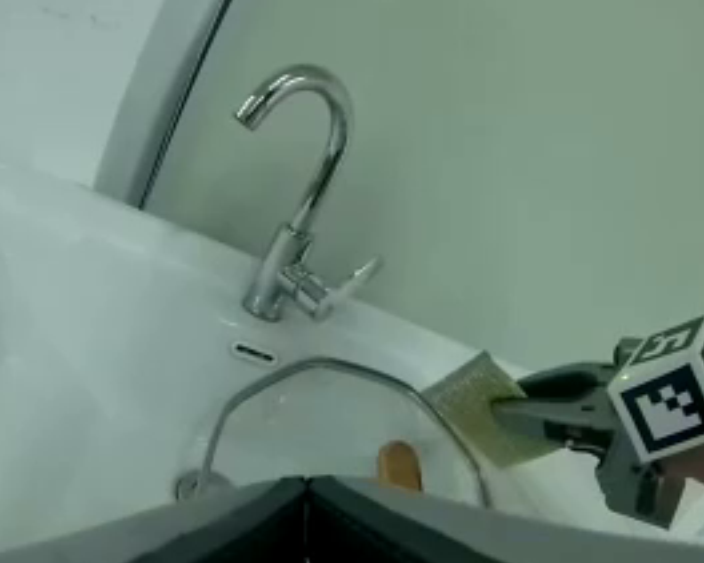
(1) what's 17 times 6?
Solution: 102
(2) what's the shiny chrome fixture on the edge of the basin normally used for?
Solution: it's used for running water into the sink.
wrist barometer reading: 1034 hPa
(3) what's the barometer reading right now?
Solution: 1034 hPa
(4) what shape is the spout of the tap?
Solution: it's a tall curved hook, like an upside-down u.
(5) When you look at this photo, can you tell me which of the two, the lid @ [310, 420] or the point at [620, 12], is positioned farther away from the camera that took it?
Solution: the point at [620, 12]
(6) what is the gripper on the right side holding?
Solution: it's holding a yellowish, sponge-like pad.
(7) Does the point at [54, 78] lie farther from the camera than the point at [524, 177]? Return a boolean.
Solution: false
